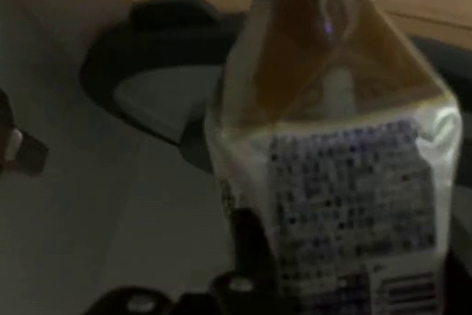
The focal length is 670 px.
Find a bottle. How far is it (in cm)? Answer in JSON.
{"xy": [333, 118], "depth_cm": 13.5}
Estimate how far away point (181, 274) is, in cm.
50.6
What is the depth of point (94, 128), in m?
0.430
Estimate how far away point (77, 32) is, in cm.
33.0
